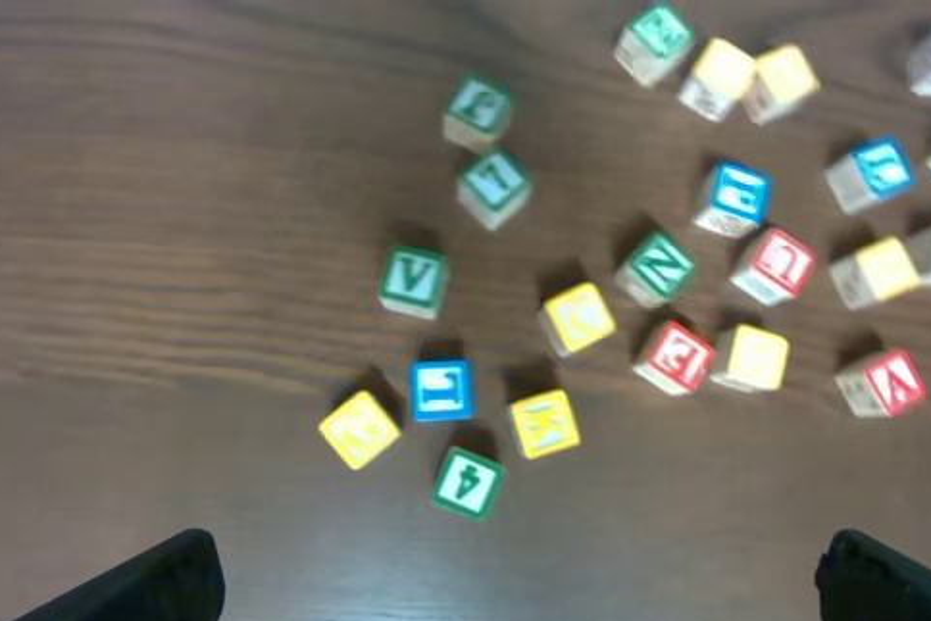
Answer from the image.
Query: A guess about which side of the blue-faced cube at (733,195) the yellow block at (358,429) is on turned out incorrect. Which side was guessed, right or left?
Result: right
Query: After a left-right flip of the picture, where would the blue-faced cube at (733,195) sit relative to the yellow block at (358,429): right or left?
Result: left
Query: Suppose the photo is turned upside down. Does the blue-faced cube at (733,195) end up nearer the top than the yellow block at (358,429)?
Result: no
